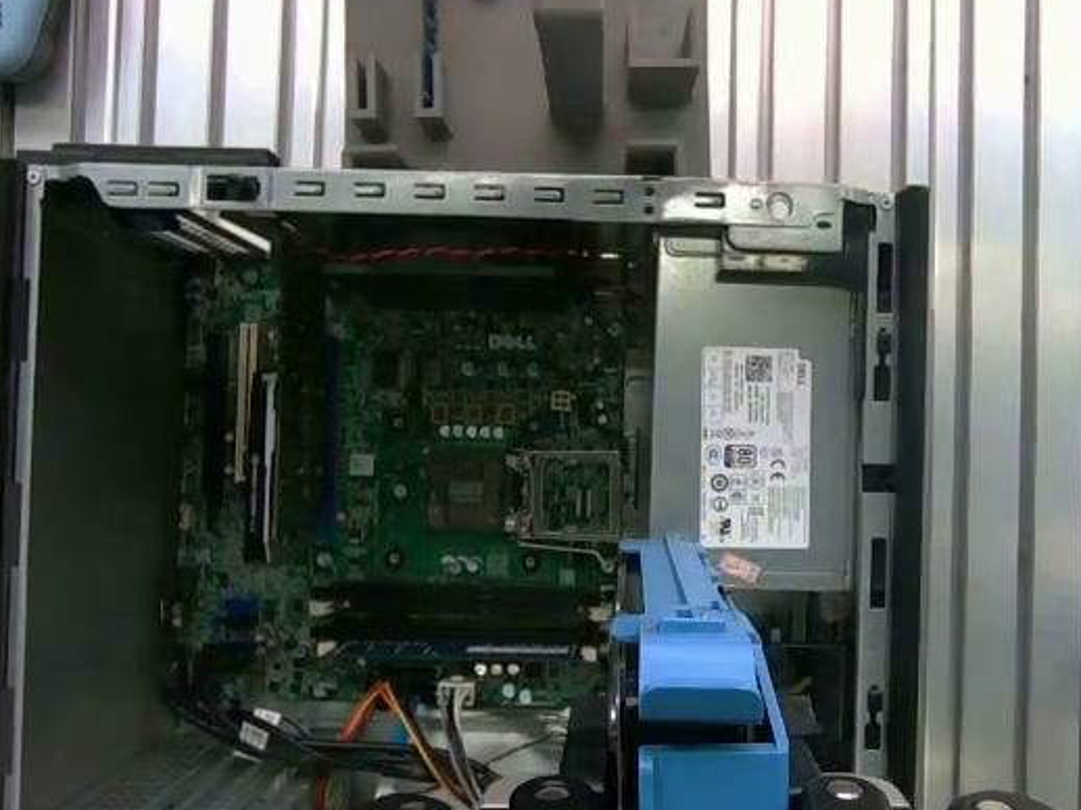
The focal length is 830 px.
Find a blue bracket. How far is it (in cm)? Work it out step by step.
Pixel: (710, 796)
Edges: (641, 732), (780, 717)
Apparent span = √((780 − 641)² + (732 − 717)²) = 140 px
Real span ≈ 2.1 cm
Distance from the camera = focal length × real span / apparent span = 830 × 2.1 / 140 = 12.4 cm
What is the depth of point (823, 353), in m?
0.322
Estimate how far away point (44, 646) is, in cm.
31.9
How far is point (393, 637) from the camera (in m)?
0.446
